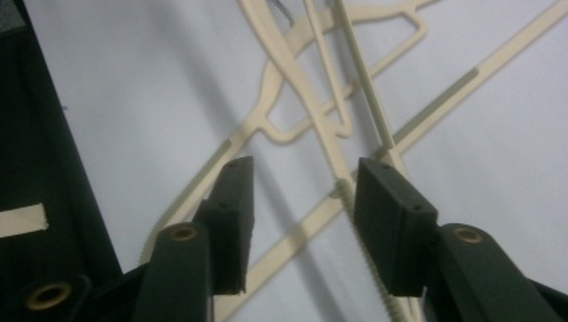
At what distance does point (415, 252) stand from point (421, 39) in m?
0.219

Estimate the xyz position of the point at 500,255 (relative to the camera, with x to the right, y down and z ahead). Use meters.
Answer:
(0.043, 0.019, 0.063)

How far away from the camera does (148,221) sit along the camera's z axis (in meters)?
0.196

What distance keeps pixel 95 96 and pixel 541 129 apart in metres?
0.322

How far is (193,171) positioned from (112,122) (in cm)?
6.9

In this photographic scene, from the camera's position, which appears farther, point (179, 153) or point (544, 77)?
point (544, 77)

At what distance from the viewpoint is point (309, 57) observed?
0.769 feet

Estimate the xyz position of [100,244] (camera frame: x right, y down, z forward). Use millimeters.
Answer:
(-120, 54, 200)

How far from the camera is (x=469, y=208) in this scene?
0.207 metres

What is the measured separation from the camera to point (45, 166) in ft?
0.875

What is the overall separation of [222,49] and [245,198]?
0.178 meters

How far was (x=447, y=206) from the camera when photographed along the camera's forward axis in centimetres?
20.7

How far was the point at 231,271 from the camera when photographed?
77 millimetres

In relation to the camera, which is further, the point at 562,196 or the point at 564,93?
the point at 564,93

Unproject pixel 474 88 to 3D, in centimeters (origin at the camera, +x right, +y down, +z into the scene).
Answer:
(14.1, -5.4, 23.3)

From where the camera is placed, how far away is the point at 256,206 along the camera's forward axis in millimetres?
201

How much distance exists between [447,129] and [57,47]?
294 millimetres

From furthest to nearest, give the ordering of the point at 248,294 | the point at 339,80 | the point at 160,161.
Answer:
the point at 339,80 → the point at 160,161 → the point at 248,294

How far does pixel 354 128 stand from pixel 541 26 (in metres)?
0.180

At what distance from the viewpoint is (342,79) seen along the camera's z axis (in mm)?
231

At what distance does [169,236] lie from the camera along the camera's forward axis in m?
0.069

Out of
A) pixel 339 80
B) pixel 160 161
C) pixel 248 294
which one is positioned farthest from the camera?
pixel 339 80

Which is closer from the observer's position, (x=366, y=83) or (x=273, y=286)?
(x=273, y=286)
